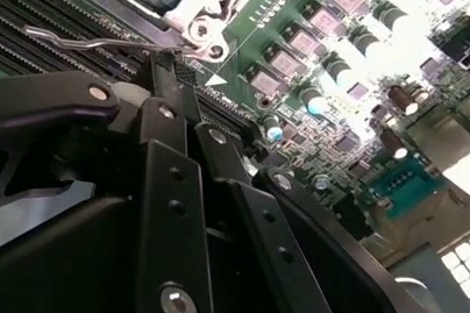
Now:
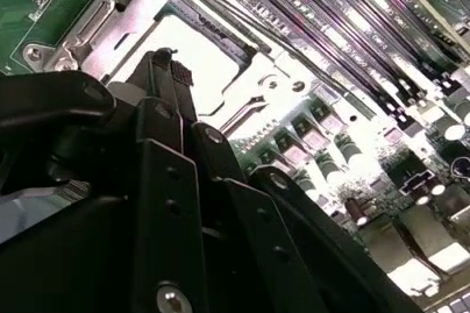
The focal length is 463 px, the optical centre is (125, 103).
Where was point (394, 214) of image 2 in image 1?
[451, 106]
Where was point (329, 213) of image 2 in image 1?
[370, 107]
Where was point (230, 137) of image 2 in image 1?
[244, 2]
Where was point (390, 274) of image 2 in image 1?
[451, 169]
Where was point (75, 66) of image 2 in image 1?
out of view
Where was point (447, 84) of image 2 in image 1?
out of view
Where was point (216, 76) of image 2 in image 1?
out of view
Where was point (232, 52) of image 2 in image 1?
out of view
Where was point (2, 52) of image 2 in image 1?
out of view
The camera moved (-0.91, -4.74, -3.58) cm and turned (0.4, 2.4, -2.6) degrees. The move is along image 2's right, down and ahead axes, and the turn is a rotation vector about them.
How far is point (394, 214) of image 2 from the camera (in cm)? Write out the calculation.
Same point in image 1: (451, 106)
Lens distortion: too large to triangulate
Depth: about 23.0 cm
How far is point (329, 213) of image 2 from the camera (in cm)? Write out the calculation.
Same point in image 1: (370, 107)
Lens distortion: small
With the camera's turn undone = (370, 107) rotated by (-0.4, -2.4, 2.6) degrees = (345, 121)
Shift in y = 121 - 213 = -92 px
Pixels from centre = 121 - 103 = 18 px
Depth = (focal length * move down - pixels from centre * move ahead) / shift = (463 * (-4.74) - 18 * (-3.58)) / (-92) = (-2194.62 - (-64.44)) / (-92) = -2130.18 / (-92) = 23.2 cm
